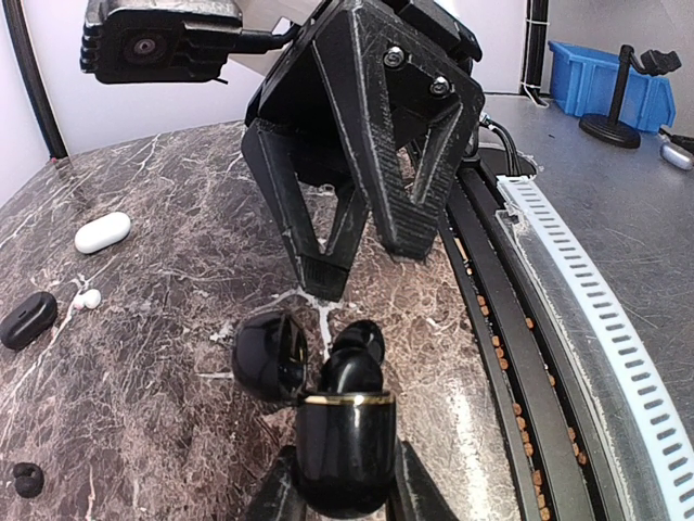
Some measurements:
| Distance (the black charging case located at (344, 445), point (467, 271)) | 0.23 meters |
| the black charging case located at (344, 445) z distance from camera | 0.07 meters |
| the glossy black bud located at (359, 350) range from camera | 0.08 meters |
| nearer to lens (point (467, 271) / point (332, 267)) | point (332, 267) |
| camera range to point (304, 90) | 0.14 meters |
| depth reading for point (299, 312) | 0.26 meters |
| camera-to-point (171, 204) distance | 0.39 meters |
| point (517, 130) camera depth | 0.48 meters |
